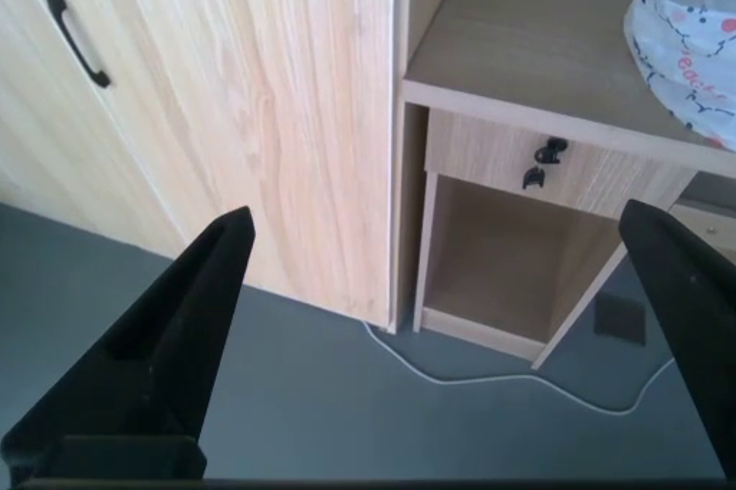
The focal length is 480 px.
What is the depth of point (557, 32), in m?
0.563
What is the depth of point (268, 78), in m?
0.559
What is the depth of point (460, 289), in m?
1.021
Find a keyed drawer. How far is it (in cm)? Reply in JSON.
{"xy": [482, 151], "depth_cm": 56.7}
